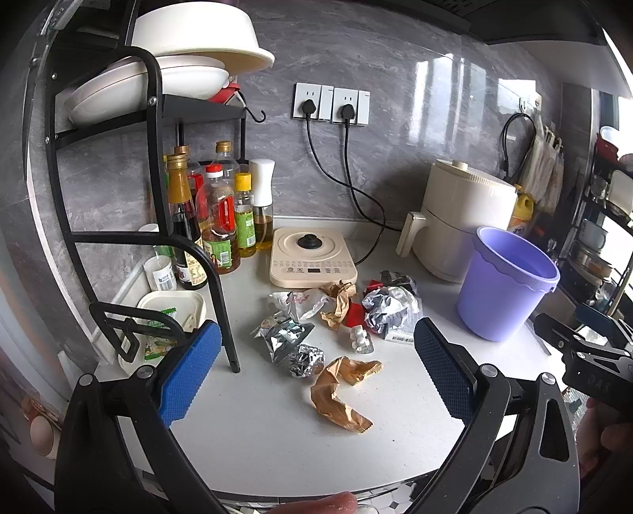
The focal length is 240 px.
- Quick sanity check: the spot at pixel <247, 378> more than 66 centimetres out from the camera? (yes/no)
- No
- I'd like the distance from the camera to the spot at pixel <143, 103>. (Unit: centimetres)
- That's 13.2 centimetres.
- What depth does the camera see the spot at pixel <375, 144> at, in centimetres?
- Maybe 54.6 centimetres.
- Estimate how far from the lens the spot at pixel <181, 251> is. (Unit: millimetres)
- Somewhere near 374 millimetres.
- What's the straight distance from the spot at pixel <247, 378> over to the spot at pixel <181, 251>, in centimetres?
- About 23.8 centimetres apart.
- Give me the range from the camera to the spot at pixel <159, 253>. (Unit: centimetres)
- The spot at pixel <159, 253> sits about 37.3 centimetres away.
